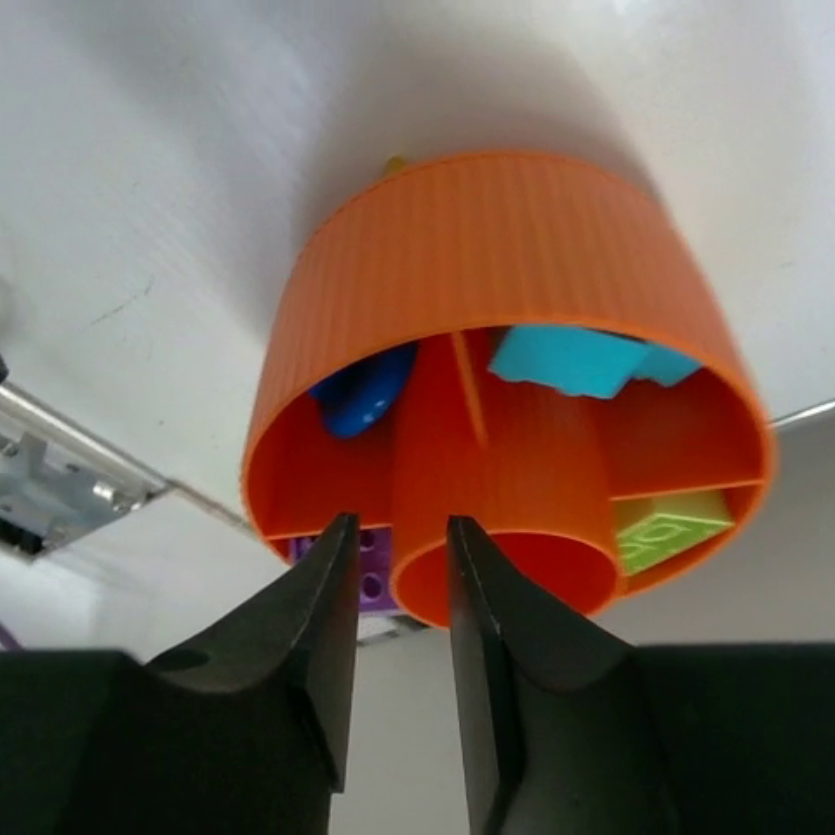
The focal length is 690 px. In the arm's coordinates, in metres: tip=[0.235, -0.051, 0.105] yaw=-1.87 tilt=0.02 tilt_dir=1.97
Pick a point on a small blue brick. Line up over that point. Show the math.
Small blue brick: pixel (573, 360)
Spot straight below the gripper: (407, 211)
Error right in the picture ~ 0.039 m
Error up in the picture ~ 0.017 m (measured parallel to the ground, though from here the point appears below the landing spot)
Picture right, in the arm's axes = (cos(yaw), sin(yaw)) = (cos(-1.87), sin(-1.87)) = (-0.295, -0.956)
Picture up, in the arm's axes = (-sin(yaw), cos(yaw)) = (0.956, -0.295)
Move = error right * picture right + error up * picture up = 0.039 * (-0.295, -0.956) + 0.017 * (0.956, -0.295) = (0.005, -0.042) m
Goal = tip + move = (0.235, -0.051) + (0.005, -0.042) = (0.240, -0.093) m
Length of the move = sqrt(0.005**2 + (-0.042)**2) = 0.042 m
Lined up before moving (within 0.02 m)? 0.042 >= 0.02, so no
